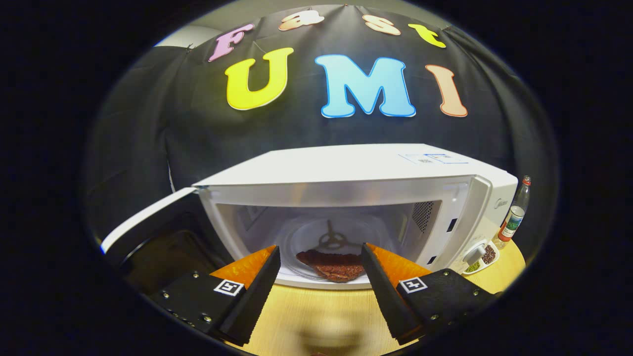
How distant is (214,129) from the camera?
546 mm

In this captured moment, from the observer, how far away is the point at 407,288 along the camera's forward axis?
0.197 feet

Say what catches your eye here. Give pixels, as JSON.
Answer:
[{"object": "round glass turntable", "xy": [341, 237]}, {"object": "wooden table", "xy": [316, 311]}, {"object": "white microwave", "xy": [346, 168]}, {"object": "red cap", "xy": [527, 180]}]

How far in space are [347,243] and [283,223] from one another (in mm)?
165

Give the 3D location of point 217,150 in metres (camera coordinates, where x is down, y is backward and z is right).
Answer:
(-0.167, -0.577, -0.442)

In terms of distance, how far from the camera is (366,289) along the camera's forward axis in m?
0.223

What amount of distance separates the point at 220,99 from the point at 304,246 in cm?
72.2

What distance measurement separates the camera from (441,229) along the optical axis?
145 millimetres

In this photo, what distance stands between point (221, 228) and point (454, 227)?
0.963 ft

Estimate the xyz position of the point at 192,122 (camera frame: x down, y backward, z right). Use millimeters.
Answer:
(-335, -527, -608)

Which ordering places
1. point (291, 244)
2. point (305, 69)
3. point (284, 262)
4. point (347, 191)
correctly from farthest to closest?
point (305, 69)
point (291, 244)
point (284, 262)
point (347, 191)

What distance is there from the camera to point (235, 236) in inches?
8.04

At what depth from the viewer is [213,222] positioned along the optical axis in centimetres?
17.2

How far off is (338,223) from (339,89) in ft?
1.606

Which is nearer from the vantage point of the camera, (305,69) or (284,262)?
(284,262)

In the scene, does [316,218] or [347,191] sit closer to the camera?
[347,191]

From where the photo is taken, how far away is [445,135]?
458mm

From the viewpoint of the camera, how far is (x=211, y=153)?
579mm
